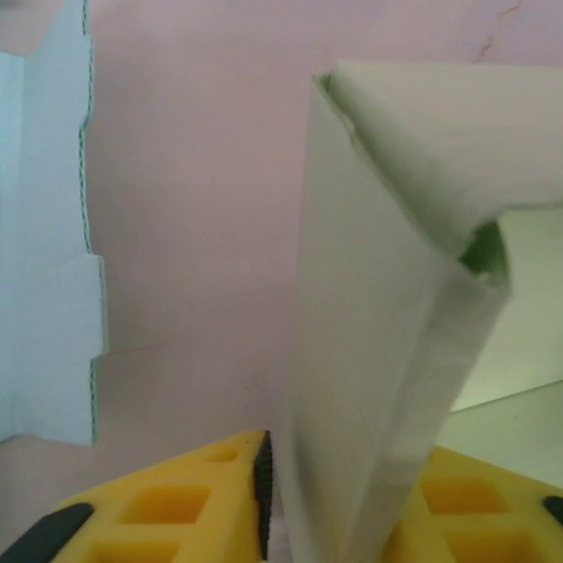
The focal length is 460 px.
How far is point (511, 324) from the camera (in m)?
0.125
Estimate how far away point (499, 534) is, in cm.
5.8
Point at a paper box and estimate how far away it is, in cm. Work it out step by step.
Pixel: (19, 282)
Edge pixels: (19, 56), (19, 433)
Size in the image = 433 − 56 = 377 px
True size ≈ 9.7 cm
Distance = focal length × true size / size in the image = 460 × 9.7 / 377 = 11.8 cm
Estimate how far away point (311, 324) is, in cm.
7.9
